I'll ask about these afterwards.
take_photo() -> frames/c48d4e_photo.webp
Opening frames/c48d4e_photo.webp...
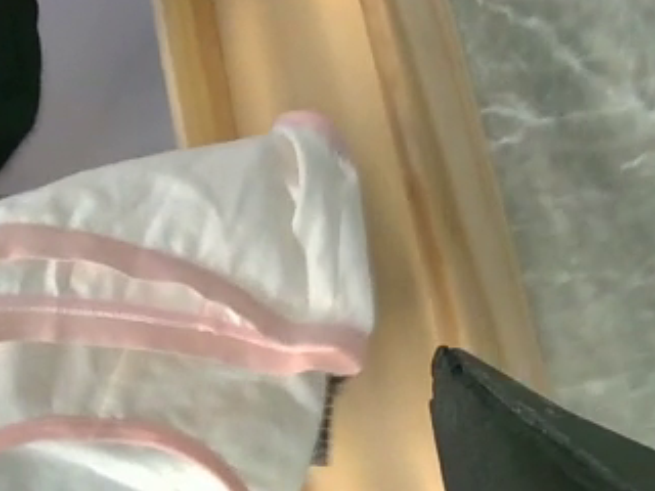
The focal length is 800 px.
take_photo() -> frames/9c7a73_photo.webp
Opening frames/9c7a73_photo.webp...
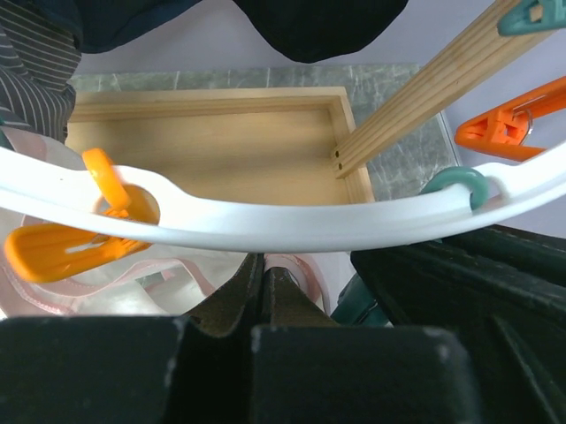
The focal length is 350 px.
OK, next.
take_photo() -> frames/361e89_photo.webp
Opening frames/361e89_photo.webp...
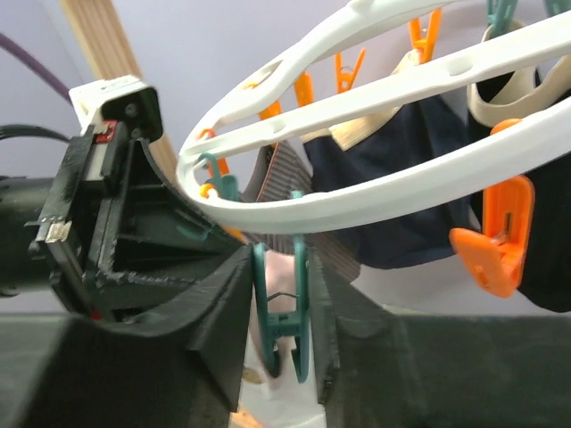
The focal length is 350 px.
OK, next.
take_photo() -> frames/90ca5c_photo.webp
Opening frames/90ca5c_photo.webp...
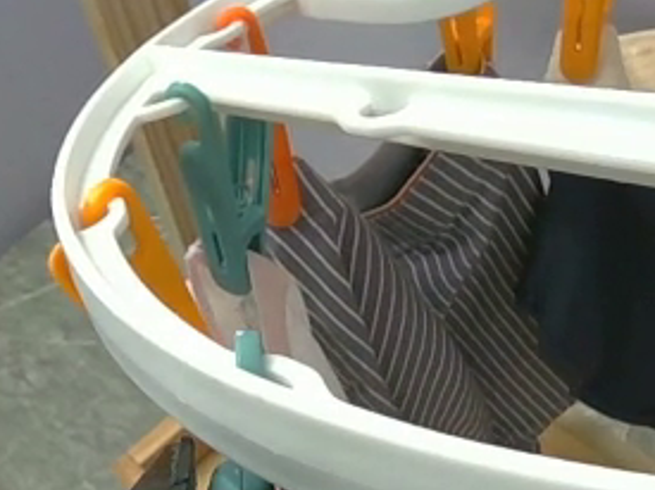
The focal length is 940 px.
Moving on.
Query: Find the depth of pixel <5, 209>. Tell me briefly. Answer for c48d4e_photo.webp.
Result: About 25.4 cm.
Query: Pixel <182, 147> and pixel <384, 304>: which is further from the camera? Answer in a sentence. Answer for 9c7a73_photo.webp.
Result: It's pixel <182, 147>.
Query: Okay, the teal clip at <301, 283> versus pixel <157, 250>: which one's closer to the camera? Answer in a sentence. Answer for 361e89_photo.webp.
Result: The teal clip at <301, 283> is closest.
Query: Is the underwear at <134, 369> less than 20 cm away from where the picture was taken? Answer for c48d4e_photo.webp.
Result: no
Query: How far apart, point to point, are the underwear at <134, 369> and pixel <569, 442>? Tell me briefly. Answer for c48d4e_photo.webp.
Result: roughly 21.1 cm
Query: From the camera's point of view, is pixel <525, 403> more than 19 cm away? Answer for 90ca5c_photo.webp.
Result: yes
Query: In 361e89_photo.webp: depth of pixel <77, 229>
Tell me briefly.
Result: Roughly 14.7 cm from the viewpoint.
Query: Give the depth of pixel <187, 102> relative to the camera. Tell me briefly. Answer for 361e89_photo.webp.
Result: Estimated at 60.3 cm.
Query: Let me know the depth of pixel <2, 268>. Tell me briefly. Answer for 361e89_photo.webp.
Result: 15.2 cm, roughly.
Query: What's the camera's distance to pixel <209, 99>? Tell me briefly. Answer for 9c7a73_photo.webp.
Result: About 49.1 cm.
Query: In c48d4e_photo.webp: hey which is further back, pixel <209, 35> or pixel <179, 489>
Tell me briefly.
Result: pixel <209, 35>
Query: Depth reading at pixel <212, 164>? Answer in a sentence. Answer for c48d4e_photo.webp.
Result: The depth is 28.7 cm.
